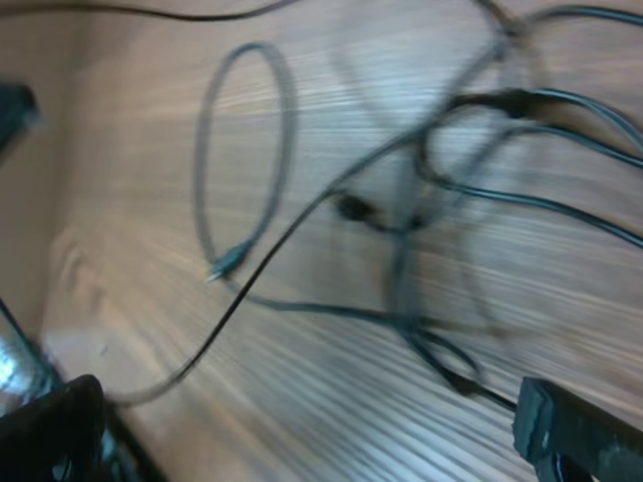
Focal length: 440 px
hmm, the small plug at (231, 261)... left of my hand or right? I'm going with left.
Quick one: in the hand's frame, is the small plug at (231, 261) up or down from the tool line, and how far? Move the gripper 3.7 in down.
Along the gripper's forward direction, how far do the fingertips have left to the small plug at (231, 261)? Estimated 9.7 in.
